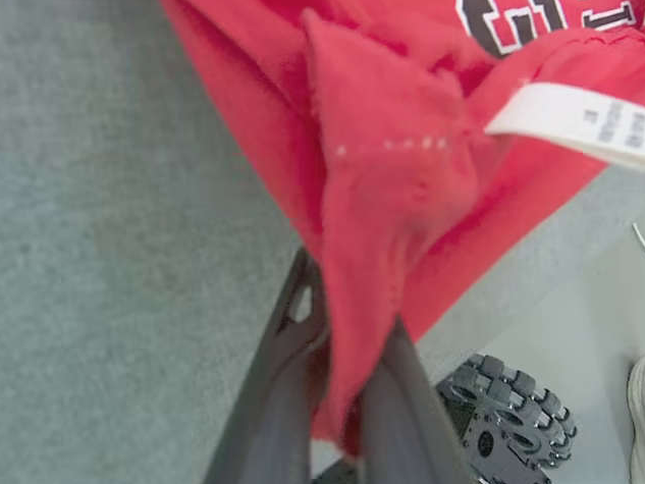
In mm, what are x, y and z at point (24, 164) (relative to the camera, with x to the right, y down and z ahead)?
(-57, -15, 95)

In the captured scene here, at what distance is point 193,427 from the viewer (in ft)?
0.379

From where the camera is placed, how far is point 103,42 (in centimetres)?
10.2

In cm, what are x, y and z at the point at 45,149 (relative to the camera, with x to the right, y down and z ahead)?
(-5.4, -1.8, 9.7)

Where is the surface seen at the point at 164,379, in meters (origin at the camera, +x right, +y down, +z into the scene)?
(-0.034, 0.029, 0.111)

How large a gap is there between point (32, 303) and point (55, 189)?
0.022m

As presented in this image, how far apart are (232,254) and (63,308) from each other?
0.121 ft

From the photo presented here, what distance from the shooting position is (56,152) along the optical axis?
9.8 cm

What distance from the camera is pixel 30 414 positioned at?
9.7 cm

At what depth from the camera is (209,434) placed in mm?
118

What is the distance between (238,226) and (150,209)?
0.070ft

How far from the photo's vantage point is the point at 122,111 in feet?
0.342

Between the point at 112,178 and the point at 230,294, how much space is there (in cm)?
3.7

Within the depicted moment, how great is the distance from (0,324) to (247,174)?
0.058 metres

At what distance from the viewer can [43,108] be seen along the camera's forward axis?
0.096 meters

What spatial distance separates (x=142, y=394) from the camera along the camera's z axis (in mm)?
109

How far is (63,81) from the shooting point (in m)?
0.098
